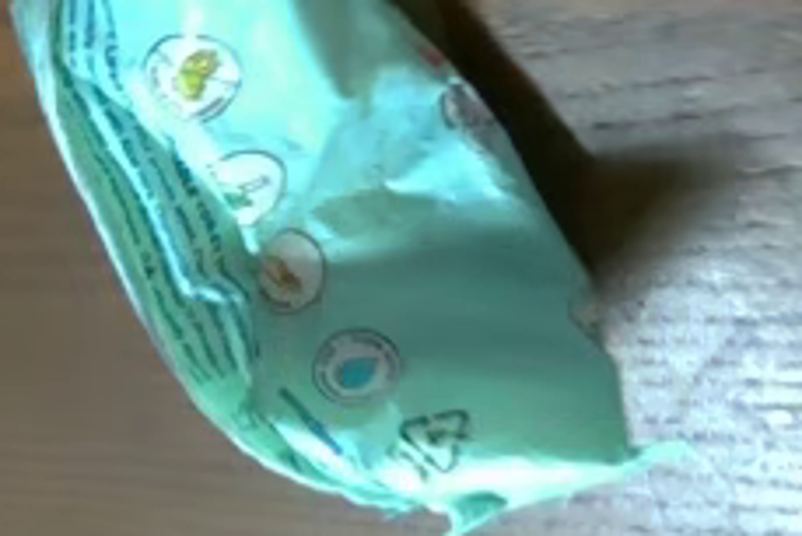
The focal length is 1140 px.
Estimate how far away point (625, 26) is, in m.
0.156
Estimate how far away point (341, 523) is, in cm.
22.7
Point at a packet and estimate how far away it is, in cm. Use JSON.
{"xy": [337, 246], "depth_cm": 15.1}
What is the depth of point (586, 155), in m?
0.167
